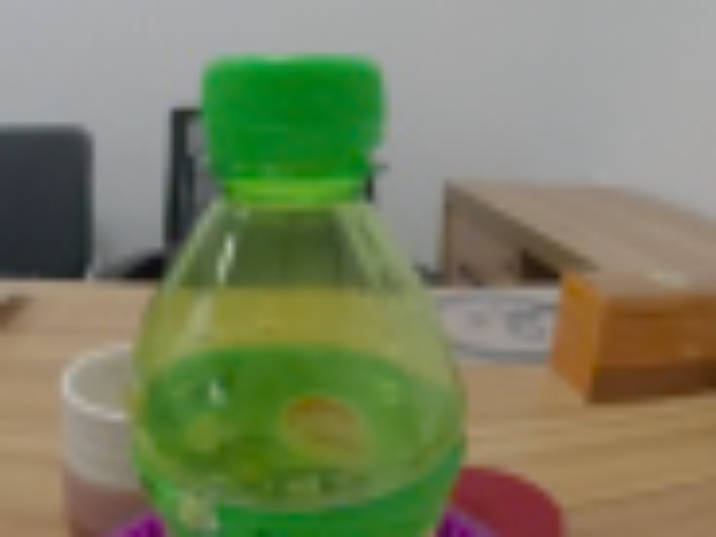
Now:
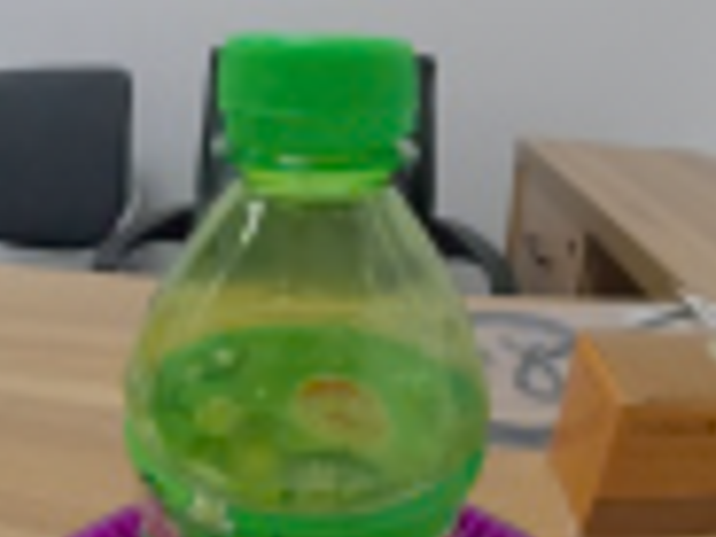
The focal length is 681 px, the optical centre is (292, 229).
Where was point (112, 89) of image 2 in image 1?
[74, 149]
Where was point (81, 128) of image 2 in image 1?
[45, 186]
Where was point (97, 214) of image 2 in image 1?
[65, 264]
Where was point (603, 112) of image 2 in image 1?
[512, 157]
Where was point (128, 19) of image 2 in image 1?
[80, 83]
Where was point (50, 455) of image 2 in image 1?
hidden
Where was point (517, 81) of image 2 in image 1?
[435, 133]
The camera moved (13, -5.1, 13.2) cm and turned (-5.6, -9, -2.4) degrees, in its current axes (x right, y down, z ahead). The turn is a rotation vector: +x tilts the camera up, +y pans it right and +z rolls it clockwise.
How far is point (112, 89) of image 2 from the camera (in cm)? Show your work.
In image 1: (74, 149)
Lens distortion: too large to triangulate
Depth by eye ≈ 133.5 cm
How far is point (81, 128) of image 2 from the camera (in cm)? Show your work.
In image 1: (45, 186)
Lens distortion: too large to triangulate
Depth by eye ≈ 133.2 cm
